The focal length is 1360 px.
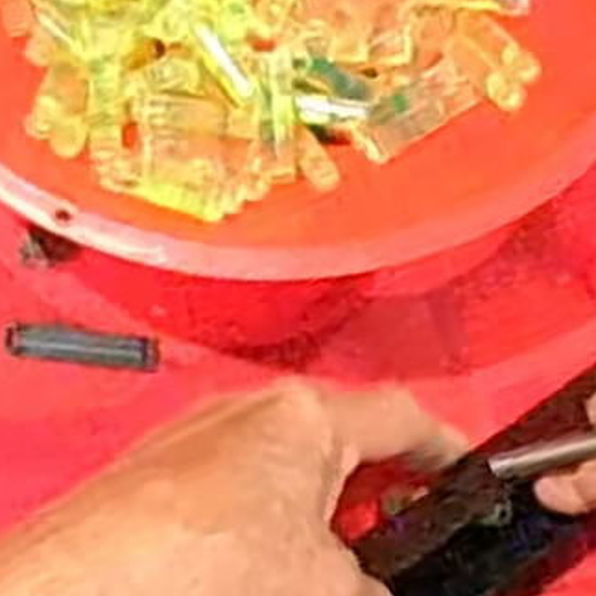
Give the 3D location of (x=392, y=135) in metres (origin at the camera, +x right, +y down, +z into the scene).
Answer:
(0.029, -0.050, 0.418)

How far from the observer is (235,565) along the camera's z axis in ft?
0.97

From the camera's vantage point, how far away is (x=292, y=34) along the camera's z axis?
0.43 metres

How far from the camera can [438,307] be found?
0.43 meters

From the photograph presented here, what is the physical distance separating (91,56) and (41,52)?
21mm

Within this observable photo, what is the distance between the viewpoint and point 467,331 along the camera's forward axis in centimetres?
43.0

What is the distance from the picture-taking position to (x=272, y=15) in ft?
1.41

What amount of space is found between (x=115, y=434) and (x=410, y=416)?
8.9cm

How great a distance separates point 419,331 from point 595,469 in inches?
3.24

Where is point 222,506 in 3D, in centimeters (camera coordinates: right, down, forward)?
(-1.7, 4.5, 30.1)

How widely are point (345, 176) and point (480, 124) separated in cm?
4.4

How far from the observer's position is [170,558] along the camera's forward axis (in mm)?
290

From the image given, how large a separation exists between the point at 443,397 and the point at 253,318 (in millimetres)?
64

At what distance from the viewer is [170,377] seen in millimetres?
404

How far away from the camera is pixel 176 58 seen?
41.9 centimetres

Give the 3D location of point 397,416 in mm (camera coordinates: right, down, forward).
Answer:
(27, 31, 367)

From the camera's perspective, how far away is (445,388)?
0.42 m

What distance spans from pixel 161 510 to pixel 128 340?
0.12m
